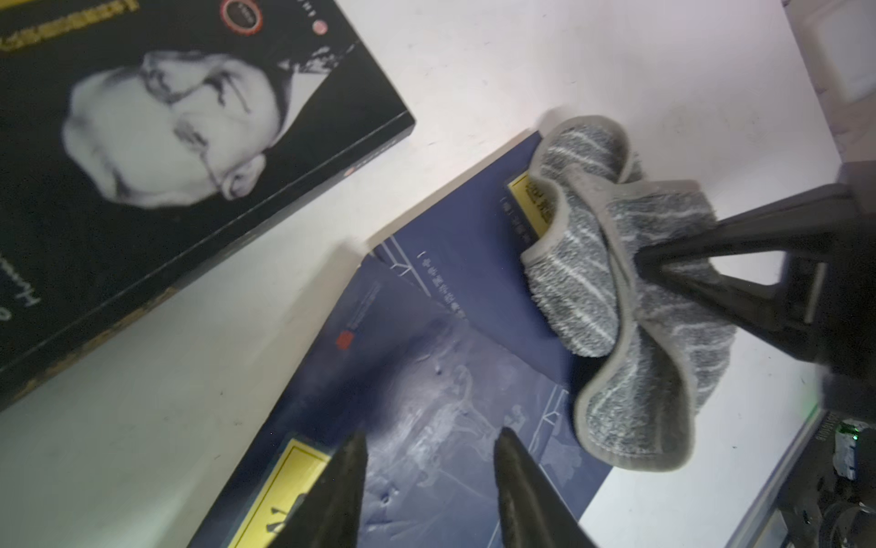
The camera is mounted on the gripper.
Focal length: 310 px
[request] what's the in-plane offset to the glossy black softcover book from the tool tip's line
(Unit: mm) Answer in a sentence.
[reply] Translate 102 millimetres left and 85 millimetres up.
[request] Straight-line distance, gripper fingertips to the grey cloth at (658, 375) (mm)? Tell me briefly.
[reply] 148 millimetres, roughly.
[request] Would the hand remain short of the glossy black softcover book following a 30 millimetres forward move along its axis? (yes/no)
[reply] Yes.
